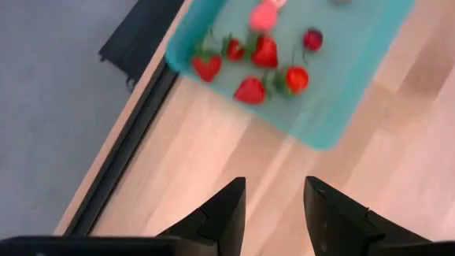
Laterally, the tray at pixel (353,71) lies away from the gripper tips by 11.2cm to the right.
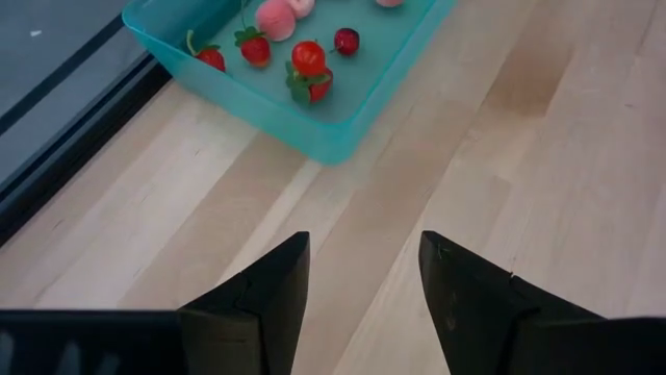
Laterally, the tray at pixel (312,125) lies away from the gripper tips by 2.4cm to the left.
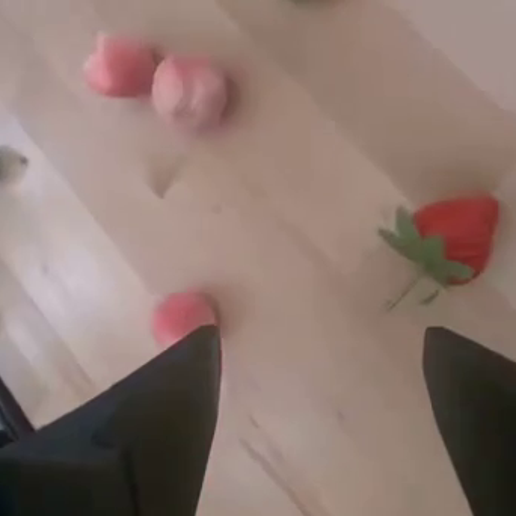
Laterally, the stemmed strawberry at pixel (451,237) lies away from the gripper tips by 4.7cm to the right.
